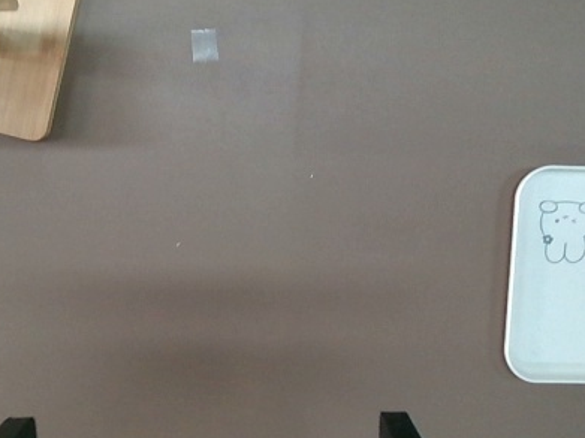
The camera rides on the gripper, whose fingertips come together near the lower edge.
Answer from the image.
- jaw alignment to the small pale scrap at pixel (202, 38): 3 cm to the left; 19 cm up
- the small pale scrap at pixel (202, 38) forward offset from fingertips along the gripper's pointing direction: 40 cm
